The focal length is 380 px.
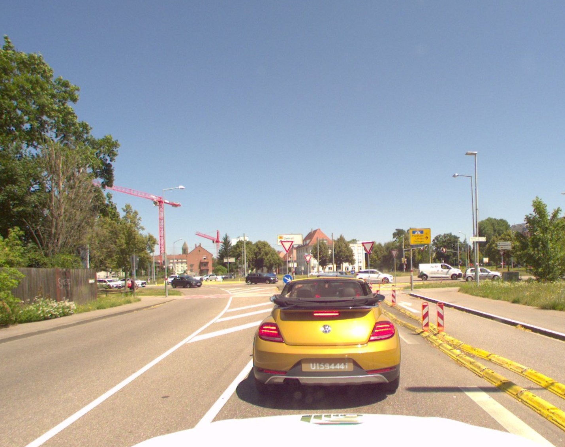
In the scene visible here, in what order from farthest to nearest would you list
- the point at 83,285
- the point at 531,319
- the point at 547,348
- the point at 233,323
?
the point at 83,285
the point at 233,323
the point at 531,319
the point at 547,348

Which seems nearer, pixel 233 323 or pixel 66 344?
pixel 66 344

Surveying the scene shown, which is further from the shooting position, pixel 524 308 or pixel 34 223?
pixel 34 223

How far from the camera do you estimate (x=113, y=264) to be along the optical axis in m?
44.8

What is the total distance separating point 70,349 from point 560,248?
85.9 feet

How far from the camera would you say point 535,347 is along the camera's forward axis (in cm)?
652

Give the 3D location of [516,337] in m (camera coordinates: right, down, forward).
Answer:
(5.21, 2.47, 7.71)

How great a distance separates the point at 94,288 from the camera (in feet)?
69.5

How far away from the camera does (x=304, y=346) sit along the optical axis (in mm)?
4095

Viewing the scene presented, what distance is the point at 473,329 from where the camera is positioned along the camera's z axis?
8.94m

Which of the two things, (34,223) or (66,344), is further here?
(34,223)

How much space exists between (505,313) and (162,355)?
9.95 m

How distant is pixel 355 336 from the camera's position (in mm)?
4111

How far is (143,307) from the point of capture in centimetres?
2053

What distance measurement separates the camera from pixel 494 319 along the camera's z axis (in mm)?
10540

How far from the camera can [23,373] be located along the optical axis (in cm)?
684

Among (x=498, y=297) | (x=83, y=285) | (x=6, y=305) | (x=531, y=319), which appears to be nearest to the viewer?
(x=531, y=319)

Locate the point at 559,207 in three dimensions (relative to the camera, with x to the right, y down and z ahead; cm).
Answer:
(1762, -104, 2259)

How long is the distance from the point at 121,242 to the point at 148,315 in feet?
79.9

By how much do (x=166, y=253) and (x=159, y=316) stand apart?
16175 millimetres

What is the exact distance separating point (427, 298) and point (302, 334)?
52.7ft

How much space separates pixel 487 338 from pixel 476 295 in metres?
11.3

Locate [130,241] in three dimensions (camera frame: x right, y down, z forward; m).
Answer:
(-15.04, 2.06, 41.02)
